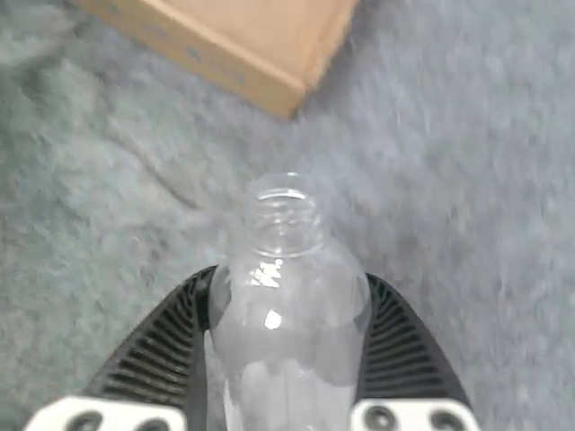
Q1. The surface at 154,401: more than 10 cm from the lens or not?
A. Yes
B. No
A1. B. No

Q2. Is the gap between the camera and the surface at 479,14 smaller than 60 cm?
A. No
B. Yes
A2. B. Yes

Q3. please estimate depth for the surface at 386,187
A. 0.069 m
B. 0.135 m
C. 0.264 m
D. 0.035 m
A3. C. 0.264 m

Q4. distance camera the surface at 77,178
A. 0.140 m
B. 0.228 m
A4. B. 0.228 m

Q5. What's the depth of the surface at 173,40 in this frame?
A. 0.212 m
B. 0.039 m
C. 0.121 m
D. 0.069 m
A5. A. 0.212 m

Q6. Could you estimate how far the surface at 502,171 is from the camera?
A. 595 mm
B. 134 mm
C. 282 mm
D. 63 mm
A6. C. 282 mm

